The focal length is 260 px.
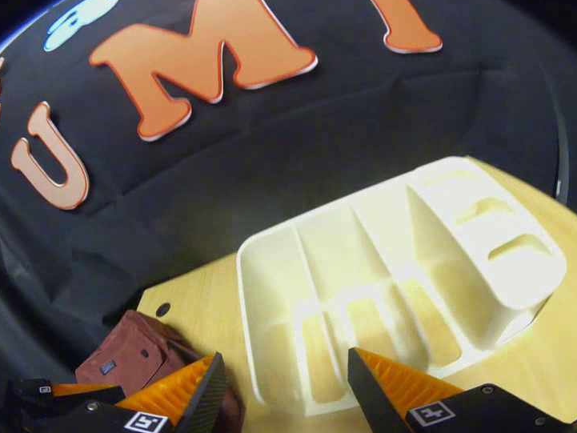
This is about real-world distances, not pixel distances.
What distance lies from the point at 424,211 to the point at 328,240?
13.0 cm

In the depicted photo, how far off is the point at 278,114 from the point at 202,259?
0.457m

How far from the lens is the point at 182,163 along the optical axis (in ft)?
1.510

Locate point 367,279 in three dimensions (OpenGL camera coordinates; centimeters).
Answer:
(12.3, -10.7, -37.1)

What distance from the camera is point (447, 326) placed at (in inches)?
10.56

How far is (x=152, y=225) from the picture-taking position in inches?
21.56

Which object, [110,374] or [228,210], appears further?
[228,210]

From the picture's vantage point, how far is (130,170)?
0.449 meters

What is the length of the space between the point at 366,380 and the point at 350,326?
254 millimetres

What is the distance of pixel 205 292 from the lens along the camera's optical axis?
57.4cm

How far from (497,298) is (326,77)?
0.428m

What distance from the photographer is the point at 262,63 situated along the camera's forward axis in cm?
35.3

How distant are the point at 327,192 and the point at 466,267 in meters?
0.381

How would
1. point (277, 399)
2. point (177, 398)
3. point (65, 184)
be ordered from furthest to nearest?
point (65, 184)
point (277, 399)
point (177, 398)

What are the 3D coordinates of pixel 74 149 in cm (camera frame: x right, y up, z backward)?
(-44.6, 18.4, -38.8)

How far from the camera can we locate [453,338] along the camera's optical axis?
0.247 meters

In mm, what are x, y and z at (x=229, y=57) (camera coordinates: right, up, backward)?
(-91, 302, -338)

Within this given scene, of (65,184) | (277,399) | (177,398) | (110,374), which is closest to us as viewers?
(177,398)

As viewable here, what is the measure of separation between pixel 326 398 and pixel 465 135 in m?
0.663

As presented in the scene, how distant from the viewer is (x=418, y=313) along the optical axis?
307 millimetres

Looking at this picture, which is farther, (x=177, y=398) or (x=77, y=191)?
(x=77, y=191)

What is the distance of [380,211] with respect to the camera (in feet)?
1.018

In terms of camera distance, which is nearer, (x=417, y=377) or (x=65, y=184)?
(x=417, y=377)
